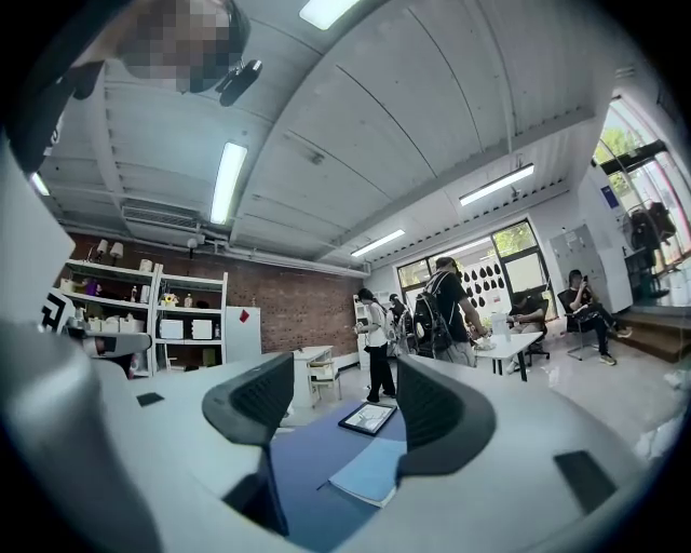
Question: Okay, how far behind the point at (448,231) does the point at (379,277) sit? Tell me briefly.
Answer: Looks like 1.71 metres.

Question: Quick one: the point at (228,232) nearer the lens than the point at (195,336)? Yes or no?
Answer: No

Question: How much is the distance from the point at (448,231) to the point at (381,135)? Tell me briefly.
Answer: The distance is about 3.12 metres.

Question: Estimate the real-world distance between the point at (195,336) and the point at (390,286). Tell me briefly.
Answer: ~4.82 metres

